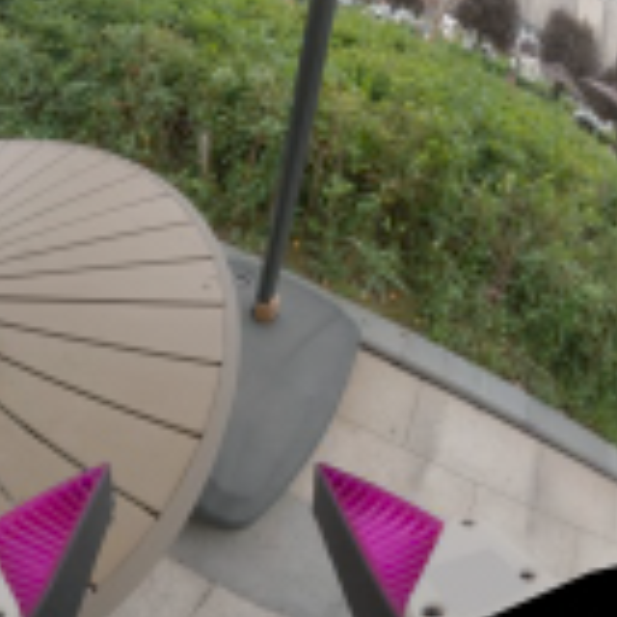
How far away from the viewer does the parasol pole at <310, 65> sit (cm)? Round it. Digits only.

74

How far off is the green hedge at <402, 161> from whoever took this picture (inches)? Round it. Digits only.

57

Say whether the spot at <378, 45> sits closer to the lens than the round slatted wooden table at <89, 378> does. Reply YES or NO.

NO

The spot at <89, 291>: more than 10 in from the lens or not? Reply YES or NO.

YES

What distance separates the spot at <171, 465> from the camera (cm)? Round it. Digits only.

29

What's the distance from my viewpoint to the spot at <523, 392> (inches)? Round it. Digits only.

66

